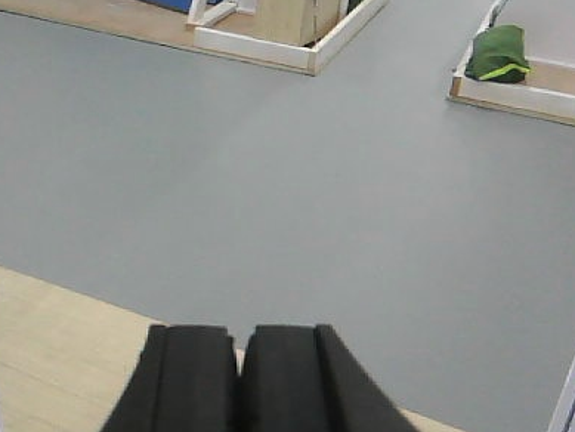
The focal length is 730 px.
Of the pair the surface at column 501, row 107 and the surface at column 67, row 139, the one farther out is the surface at column 501, row 107.
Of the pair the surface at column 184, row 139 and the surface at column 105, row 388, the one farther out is the surface at column 184, row 139.
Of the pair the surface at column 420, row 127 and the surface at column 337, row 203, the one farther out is the surface at column 420, row 127.
